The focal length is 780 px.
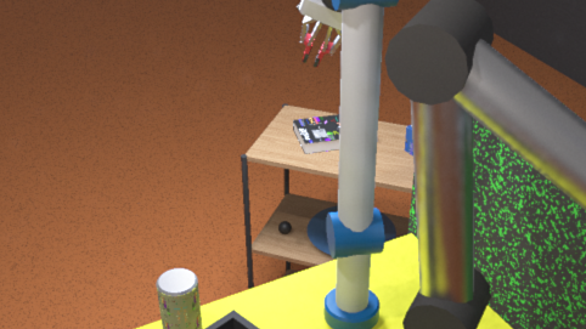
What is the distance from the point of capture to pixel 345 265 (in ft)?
4.113

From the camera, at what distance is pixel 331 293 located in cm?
134.5

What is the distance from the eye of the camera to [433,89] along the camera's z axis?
89.6cm

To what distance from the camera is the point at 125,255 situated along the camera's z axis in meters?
2.726

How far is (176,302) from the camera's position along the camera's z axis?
122.8cm

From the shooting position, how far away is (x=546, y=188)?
45.32 inches

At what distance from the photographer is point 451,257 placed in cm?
102.9

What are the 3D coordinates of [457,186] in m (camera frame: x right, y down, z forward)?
(0.207, 0.028, 0.978)

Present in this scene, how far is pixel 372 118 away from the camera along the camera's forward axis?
111.6 cm

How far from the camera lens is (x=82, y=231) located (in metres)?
2.847
